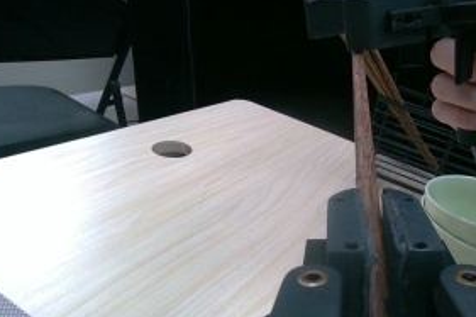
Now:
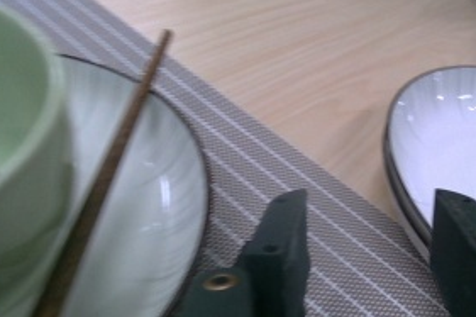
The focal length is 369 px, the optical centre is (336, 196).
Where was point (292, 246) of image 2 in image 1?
on the gripper
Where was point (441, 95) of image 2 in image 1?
out of view
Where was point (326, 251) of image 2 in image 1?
out of view
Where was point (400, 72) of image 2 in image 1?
hidden
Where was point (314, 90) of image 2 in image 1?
out of view
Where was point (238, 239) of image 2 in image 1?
out of view
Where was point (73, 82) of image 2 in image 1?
out of view
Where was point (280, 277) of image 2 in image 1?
on the gripper
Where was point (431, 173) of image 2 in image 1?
out of view
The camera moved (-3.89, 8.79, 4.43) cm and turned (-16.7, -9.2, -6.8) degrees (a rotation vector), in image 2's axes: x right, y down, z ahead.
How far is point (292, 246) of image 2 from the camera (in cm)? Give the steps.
In image 1: it moves with the camera, so can't triangulate
Estimated depth ≈ 7.7 cm
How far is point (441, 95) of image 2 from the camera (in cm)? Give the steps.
In image 1: out of view, so can't triangulate
Estimated depth ≈ 22.2 cm
